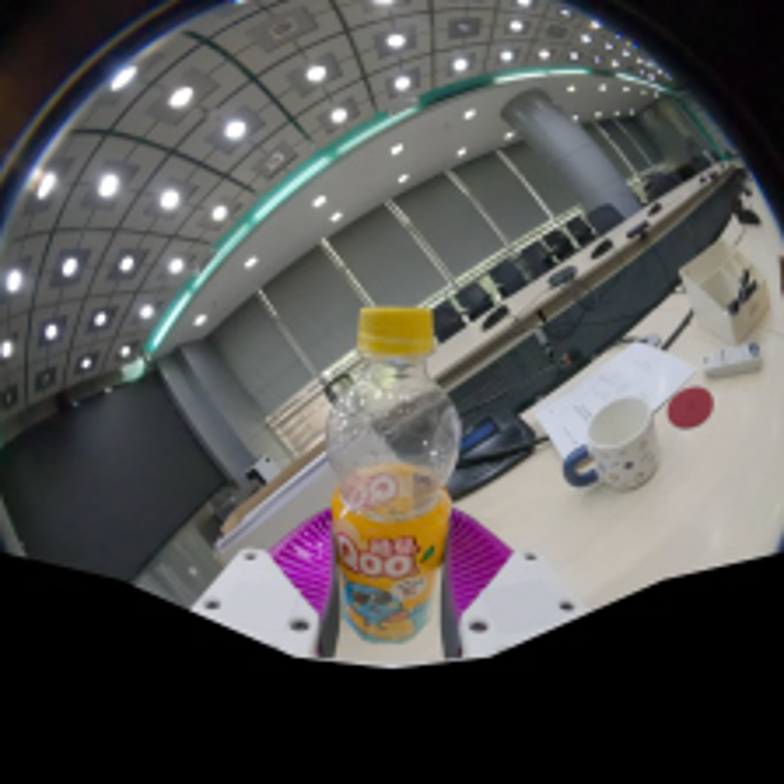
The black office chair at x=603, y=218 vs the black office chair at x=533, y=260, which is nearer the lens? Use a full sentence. Measured from the camera, the closer of the black office chair at x=603, y=218 and the black office chair at x=533, y=260 is the black office chair at x=603, y=218.
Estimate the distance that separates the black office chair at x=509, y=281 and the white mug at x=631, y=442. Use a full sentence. As the crow flies, the black office chair at x=509, y=281 to the white mug at x=631, y=442 is 470.1 cm.
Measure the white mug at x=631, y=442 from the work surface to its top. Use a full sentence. The white mug at x=631, y=442 stands 8.0 cm high.
